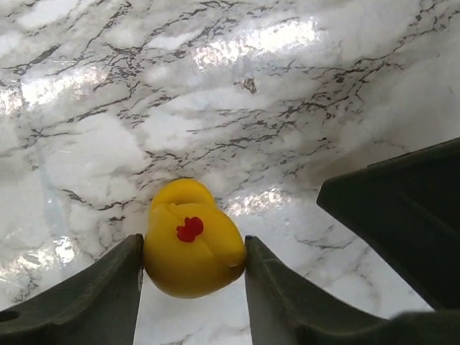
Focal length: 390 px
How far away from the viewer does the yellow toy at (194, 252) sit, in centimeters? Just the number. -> 12.7
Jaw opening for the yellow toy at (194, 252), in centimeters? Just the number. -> 3.4
